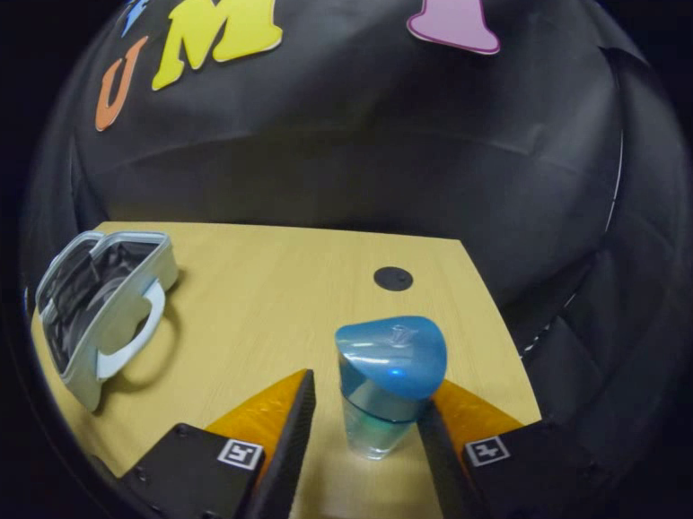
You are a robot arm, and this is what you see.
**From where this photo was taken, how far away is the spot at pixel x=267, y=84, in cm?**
42.7 centimetres

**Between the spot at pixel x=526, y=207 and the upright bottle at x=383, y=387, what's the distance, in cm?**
59.2 centimetres

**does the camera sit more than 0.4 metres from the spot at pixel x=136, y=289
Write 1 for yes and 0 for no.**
0

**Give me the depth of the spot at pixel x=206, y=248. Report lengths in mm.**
486 millimetres

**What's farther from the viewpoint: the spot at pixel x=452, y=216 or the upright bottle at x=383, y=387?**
The spot at pixel x=452, y=216

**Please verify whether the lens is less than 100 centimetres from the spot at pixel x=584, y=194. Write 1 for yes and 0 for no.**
1

